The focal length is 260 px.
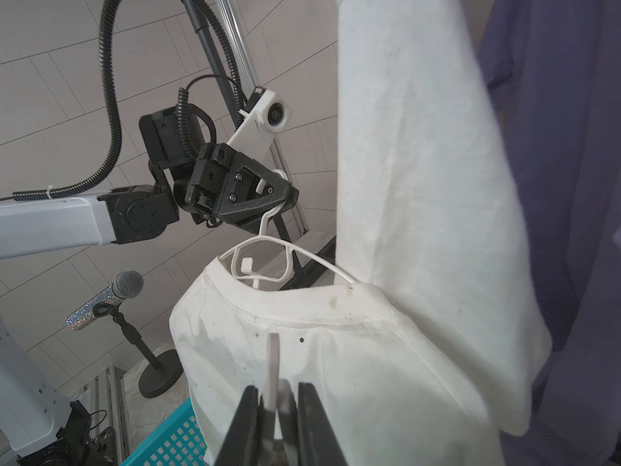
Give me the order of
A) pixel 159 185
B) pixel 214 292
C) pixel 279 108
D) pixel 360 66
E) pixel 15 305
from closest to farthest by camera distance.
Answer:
pixel 360 66 < pixel 214 292 < pixel 279 108 < pixel 159 185 < pixel 15 305

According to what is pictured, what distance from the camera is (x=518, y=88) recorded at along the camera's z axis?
0.34m

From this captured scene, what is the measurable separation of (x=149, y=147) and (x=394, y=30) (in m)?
0.32

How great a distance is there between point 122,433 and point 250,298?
0.53 m

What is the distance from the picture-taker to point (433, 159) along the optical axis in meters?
0.12

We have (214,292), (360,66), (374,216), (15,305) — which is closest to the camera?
(360,66)

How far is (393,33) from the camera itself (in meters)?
0.11

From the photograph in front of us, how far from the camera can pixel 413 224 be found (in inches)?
5.45

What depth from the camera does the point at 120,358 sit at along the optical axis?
2.186 ft

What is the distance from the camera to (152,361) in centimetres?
55.1

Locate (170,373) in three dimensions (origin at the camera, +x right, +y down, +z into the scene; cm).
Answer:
(-32.1, 30.1, 54.8)

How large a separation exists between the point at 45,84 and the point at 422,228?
80.9cm

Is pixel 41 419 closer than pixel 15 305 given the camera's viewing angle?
Yes

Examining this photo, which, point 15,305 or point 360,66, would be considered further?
point 15,305

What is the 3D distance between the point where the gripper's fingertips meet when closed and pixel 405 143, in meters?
0.11

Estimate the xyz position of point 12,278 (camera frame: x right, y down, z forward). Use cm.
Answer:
(-68.2, 9.5, 50.8)

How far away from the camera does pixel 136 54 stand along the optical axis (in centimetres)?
62.5

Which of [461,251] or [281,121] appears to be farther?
[281,121]

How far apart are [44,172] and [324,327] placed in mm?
745

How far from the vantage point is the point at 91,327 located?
61.3 centimetres

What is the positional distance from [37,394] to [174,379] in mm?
265

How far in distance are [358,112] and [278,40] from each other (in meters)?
0.70

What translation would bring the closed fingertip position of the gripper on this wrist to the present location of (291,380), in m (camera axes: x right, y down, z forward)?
(-0.002, 0.036, 0.076)

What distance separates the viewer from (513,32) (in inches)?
13.03

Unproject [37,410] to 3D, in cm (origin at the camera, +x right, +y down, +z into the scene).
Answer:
(-37.7, 22.9, 30.2)

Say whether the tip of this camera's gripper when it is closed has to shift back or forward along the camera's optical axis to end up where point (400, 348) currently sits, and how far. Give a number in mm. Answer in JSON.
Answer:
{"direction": "forward", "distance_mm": 50}

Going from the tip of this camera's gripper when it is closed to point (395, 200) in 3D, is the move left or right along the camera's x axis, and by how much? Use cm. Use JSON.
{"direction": "right", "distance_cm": 5.2}
